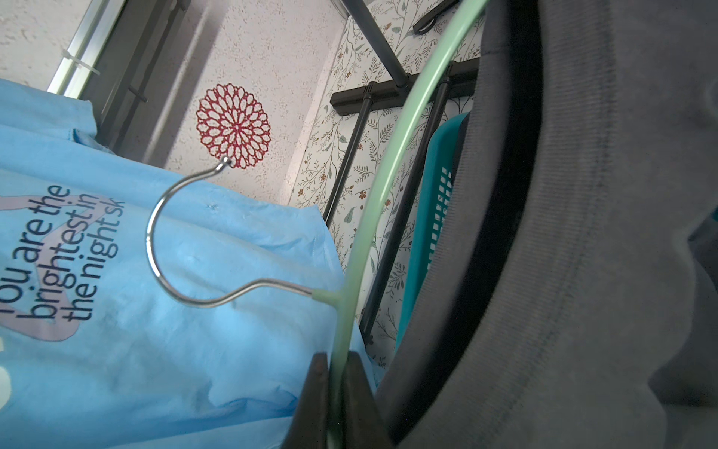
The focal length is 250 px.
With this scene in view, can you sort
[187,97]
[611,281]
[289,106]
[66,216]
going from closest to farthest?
[611,281] < [66,216] < [187,97] < [289,106]

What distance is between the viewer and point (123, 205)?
24.9 cm

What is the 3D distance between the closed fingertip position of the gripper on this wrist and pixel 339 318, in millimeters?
24

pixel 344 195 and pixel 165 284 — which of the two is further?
pixel 344 195

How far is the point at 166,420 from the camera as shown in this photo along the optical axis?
193 millimetres

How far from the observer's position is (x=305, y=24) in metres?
0.625

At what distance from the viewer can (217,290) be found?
275mm

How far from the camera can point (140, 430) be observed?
18.0cm

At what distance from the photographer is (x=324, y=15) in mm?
659

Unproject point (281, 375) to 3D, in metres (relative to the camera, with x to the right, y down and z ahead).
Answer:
(-0.064, 0.151, 0.264)

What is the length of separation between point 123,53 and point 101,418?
0.397m

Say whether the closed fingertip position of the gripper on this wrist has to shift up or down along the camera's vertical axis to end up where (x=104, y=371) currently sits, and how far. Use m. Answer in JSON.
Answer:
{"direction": "down", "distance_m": 0.053}

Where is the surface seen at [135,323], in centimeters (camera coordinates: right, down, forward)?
(-17.8, 8.2, 21.7)

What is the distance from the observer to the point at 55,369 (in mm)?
167

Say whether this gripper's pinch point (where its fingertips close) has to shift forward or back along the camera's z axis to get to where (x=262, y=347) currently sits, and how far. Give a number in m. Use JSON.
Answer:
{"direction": "forward", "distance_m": 0.174}

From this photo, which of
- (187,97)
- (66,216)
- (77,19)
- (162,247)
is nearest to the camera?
(66,216)

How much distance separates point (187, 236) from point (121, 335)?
10.3 centimetres

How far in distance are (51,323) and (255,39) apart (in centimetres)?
57.5

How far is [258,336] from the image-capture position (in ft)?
0.894

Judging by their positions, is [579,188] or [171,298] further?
[171,298]

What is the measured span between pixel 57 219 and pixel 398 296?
37.4cm

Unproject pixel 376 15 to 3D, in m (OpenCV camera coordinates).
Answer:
(0.086, -0.474, 0.614)

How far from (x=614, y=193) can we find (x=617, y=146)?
0.012 metres

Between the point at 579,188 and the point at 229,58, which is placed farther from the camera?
the point at 229,58

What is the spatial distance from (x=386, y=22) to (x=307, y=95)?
0.242 m

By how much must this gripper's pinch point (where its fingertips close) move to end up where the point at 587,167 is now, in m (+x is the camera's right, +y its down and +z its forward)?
(0.069, -0.065, -0.025)

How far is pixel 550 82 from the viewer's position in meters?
0.076
